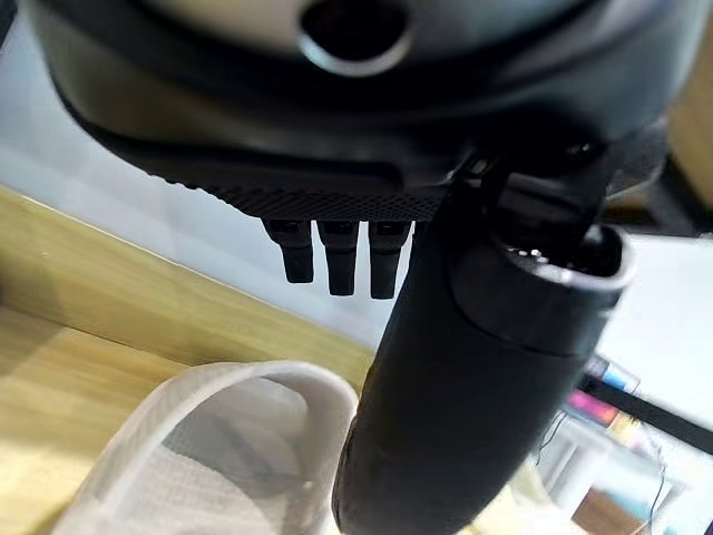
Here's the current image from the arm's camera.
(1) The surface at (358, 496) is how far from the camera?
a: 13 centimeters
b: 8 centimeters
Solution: b: 8 centimeters
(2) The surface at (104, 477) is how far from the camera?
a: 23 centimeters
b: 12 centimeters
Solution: b: 12 centimeters
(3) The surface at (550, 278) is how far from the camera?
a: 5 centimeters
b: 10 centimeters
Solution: a: 5 centimeters
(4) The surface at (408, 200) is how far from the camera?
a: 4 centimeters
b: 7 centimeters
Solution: b: 7 centimeters
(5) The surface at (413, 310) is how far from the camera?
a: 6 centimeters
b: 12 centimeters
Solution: a: 6 centimeters
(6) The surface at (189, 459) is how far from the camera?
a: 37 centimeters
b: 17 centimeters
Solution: b: 17 centimeters
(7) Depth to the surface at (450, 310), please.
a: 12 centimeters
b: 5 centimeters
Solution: b: 5 centimeters
